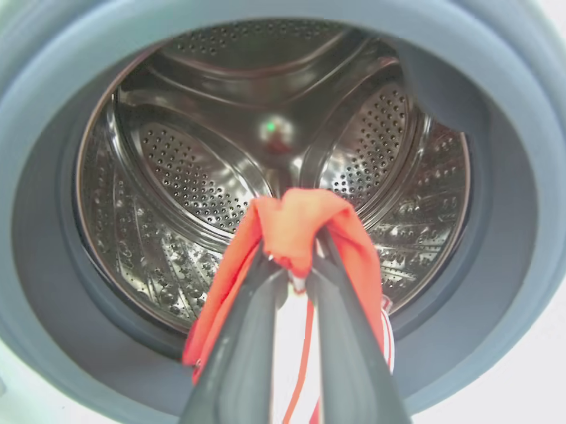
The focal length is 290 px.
Q1. Is the steel drum located at (193, 176) nearer to the point the photo was taken from than the spot at pixel (17, 355)? (yes/no)
A1. no

Q2. Is the spot at pixel (150, 270) less than 0.8 m from the camera? (yes/no)
A2. yes

Q3. Estimate depth: the spot at pixel (21, 384). No need to be exact.
A3. Around 0.21 m.

Q4. Length of the straight line joining the steel drum located at (193, 176) and the spot at pixel (277, 125)? No need to be exact.
A4. roughly 0.19 m

Q5. closer to camera: the spot at pixel (564, 175) or the spot at pixel (300, 182)?
A5. The spot at pixel (564, 175) is closer to the camera.

Q6. For the spot at pixel (277, 125) and the spot at pixel (444, 290), whose distance to the camera is larger?
A6. The spot at pixel (277, 125) is deeper.

Q7. What is the true 3D distance from the spot at pixel (564, 175) to the spot at pixel (300, 182)? No need to be exact.
A7. They're about 0.43 m apart.

